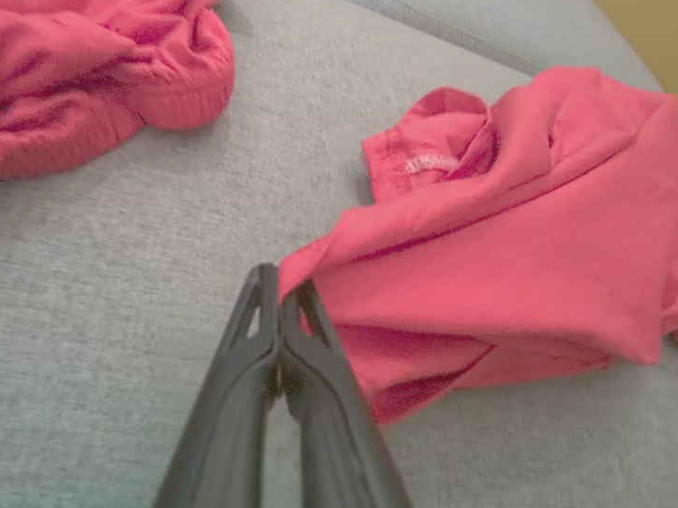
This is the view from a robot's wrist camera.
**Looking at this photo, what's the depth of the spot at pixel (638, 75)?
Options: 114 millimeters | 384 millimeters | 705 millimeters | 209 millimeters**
705 millimeters

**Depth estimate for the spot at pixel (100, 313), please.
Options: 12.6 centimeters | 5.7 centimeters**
12.6 centimeters

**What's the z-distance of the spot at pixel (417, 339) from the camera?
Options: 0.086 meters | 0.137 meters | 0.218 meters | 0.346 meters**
0.137 meters

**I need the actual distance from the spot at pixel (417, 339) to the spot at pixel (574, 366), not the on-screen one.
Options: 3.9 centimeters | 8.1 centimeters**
8.1 centimeters

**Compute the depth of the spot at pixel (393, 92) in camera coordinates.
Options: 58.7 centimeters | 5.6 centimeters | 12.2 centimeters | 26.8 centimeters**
26.8 centimeters

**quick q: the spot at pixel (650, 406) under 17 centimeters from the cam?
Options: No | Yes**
No

